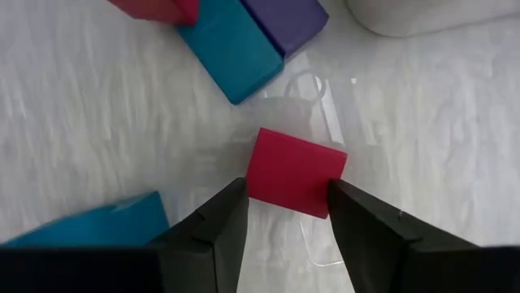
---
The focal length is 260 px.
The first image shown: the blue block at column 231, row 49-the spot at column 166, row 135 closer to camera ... The blue block at column 231, row 49
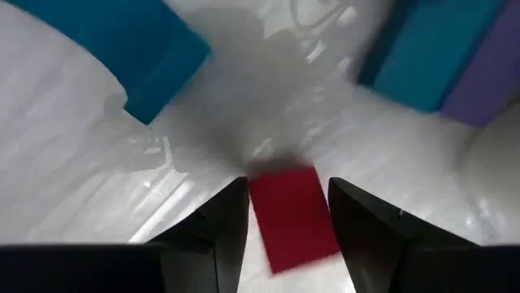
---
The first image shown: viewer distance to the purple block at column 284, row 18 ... 11 centimetres
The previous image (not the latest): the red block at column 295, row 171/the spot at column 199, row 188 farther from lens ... The spot at column 199, row 188
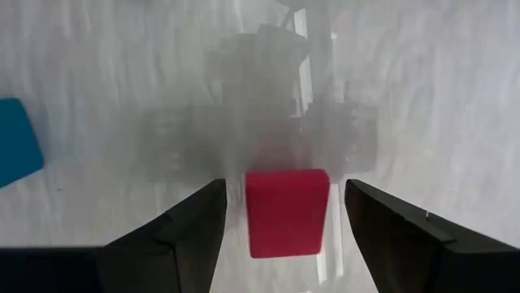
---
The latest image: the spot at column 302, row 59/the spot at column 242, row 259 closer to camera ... The spot at column 302, row 59
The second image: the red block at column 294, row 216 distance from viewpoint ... 11 centimetres
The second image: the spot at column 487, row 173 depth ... 13 centimetres
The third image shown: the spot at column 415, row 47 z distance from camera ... 11 centimetres
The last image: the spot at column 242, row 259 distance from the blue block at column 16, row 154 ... 10 centimetres
